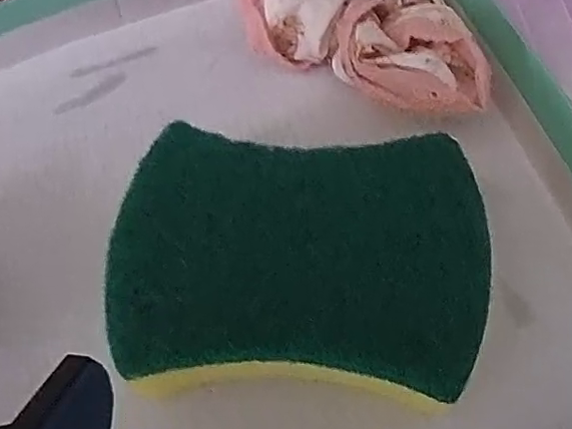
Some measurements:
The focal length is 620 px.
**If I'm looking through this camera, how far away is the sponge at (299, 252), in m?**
0.154 metres

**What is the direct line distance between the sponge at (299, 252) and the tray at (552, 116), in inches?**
3.7 inches

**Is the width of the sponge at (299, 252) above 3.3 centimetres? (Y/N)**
Y

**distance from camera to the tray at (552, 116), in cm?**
19.0 centimetres

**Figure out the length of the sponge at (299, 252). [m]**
0.099 metres

